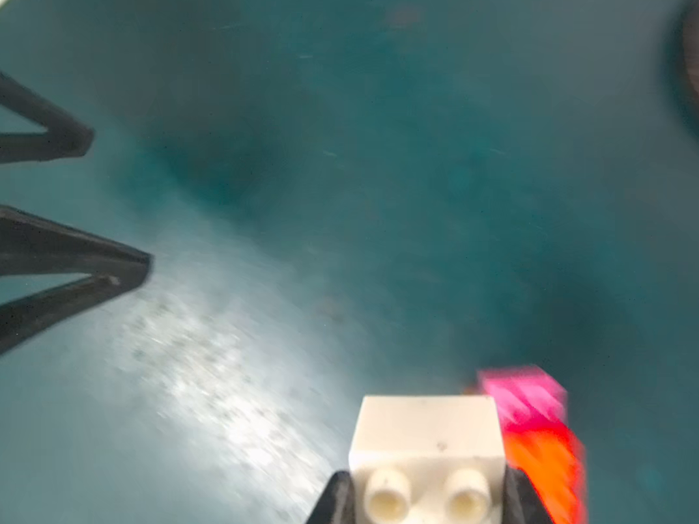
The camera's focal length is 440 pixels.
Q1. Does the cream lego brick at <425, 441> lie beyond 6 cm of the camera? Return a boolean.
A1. True

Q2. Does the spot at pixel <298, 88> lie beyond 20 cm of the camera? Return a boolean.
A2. True

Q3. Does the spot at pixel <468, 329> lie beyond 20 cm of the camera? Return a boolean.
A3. True

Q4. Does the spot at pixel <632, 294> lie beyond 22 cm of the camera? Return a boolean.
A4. True

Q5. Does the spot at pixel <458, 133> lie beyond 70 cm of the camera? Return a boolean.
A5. False

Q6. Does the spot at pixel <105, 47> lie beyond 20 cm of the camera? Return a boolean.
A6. True

